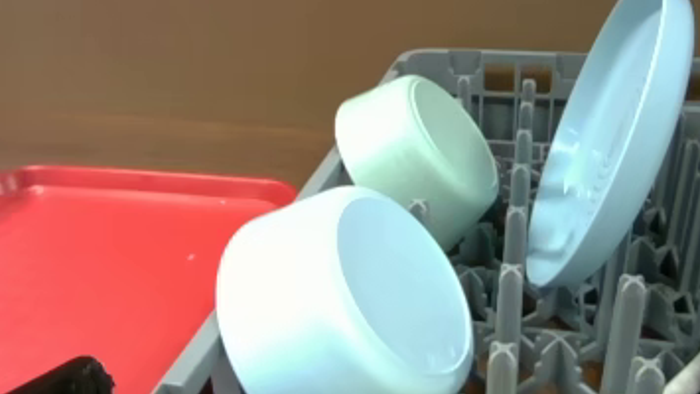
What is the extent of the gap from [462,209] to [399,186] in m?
0.042

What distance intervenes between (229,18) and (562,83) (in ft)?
1.093

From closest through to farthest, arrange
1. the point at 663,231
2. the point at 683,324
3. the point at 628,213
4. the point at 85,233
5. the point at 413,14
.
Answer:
1. the point at 628,213
2. the point at 683,324
3. the point at 663,231
4. the point at 85,233
5. the point at 413,14

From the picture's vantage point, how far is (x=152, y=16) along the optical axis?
26.48 inches

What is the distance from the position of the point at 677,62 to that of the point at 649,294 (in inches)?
6.16

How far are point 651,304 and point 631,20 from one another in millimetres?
170

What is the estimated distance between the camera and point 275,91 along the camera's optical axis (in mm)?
672

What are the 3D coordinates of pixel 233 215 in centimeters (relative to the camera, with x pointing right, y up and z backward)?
(-9.0, -1.4, -52.2)

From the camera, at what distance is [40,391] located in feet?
0.276

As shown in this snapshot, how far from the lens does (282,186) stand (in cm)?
53.3

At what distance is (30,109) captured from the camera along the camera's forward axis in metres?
0.783

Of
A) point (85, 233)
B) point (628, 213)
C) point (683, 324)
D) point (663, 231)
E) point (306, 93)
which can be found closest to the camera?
point (628, 213)

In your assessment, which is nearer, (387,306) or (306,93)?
(387,306)

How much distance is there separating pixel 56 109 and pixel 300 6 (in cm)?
34.3

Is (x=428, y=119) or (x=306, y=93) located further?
(x=306, y=93)

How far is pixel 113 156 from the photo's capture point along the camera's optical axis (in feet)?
2.124

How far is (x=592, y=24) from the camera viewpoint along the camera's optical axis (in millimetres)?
537

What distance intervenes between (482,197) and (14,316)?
30.4 centimetres

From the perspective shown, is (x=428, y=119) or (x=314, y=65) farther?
(x=314, y=65)

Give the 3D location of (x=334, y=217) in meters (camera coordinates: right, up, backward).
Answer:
(-0.006, -0.008, -0.258)

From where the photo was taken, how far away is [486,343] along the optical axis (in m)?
0.359

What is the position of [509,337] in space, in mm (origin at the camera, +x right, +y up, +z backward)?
(75, -66, -297)

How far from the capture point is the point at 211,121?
28.13 inches
